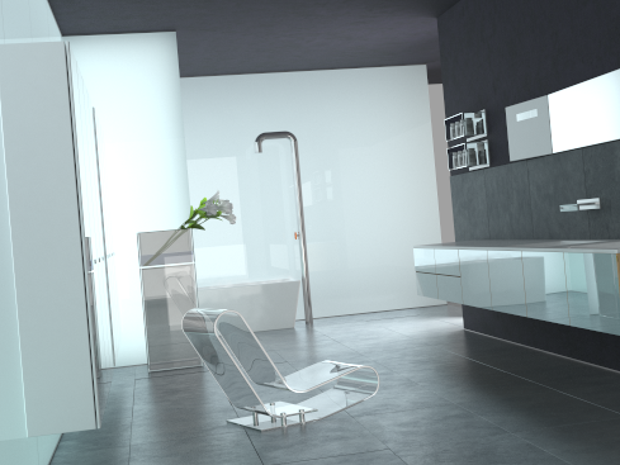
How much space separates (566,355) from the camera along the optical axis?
10.2 meters

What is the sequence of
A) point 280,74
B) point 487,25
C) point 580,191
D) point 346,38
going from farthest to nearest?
1. point 280,74
2. point 346,38
3. point 487,25
4. point 580,191

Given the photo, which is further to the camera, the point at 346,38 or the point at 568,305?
the point at 346,38

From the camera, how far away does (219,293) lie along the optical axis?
51.7ft

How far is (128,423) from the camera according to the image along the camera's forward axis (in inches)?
350

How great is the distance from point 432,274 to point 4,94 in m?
6.21

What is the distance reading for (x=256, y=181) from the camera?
1704 centimetres

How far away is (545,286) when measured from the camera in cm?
839

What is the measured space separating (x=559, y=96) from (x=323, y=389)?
3.25 m

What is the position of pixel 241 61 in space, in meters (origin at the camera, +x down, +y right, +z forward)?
(-2.40, -0.95, 15.82)

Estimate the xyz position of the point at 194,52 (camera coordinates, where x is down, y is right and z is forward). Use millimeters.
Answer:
(-2346, -1491, 14764)

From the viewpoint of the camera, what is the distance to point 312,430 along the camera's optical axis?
25.6 feet

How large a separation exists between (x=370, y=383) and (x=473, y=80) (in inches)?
193

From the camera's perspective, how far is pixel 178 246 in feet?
40.2

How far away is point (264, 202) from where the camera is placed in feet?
55.9

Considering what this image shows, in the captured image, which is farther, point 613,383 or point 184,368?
point 184,368

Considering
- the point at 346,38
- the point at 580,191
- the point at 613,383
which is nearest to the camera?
the point at 613,383

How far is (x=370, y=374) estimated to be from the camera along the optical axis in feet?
27.7

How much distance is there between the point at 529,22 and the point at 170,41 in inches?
179

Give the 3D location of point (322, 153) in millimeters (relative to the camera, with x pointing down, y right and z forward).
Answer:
(-1201, 199, 17176)

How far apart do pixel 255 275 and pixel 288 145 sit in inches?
80.0

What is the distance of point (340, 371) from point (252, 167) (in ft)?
29.5
